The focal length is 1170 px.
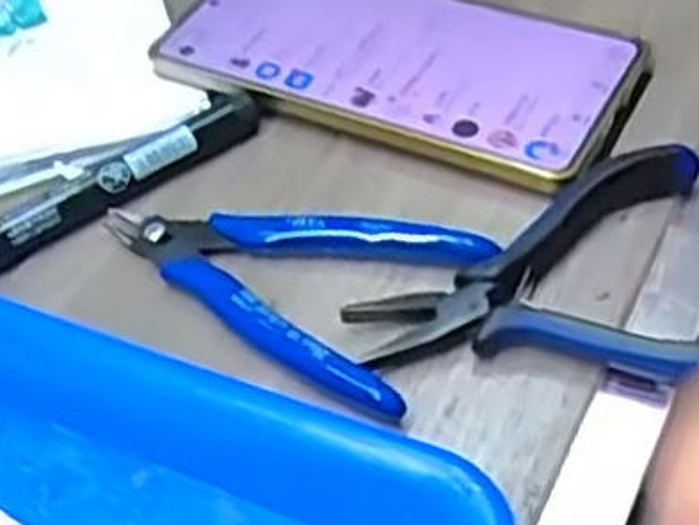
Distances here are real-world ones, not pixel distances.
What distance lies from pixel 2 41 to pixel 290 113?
0.408 ft

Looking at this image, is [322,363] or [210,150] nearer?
[322,363]

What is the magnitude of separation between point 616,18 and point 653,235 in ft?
0.381

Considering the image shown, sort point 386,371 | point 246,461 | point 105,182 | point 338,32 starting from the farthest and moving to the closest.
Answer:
point 338,32 → point 105,182 → point 386,371 → point 246,461

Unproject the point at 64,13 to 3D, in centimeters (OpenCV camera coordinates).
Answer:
(-11.2, -9.8, 45.7)

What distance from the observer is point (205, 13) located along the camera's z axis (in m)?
0.438

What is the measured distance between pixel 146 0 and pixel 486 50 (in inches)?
5.38

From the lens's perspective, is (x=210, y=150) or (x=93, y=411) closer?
(x=93, y=411)

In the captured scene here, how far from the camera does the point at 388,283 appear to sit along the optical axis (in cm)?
36.2

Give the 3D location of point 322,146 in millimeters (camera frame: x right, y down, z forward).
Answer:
(-9, -39, 401)

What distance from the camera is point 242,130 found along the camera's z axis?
0.402 m

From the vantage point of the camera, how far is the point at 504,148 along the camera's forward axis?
15.00 inches

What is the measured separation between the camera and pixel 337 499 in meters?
0.298

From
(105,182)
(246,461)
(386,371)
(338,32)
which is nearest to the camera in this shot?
(246,461)

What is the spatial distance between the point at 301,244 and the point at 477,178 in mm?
63

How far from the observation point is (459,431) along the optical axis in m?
0.322

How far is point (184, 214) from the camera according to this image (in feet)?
1.271

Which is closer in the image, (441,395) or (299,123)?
(441,395)

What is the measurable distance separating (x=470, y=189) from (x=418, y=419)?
0.090 m

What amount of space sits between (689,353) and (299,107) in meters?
0.157

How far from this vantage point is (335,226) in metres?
0.363

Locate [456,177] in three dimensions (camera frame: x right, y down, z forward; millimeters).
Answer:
(35, -28, 384)

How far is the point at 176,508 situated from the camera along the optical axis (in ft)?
1.021
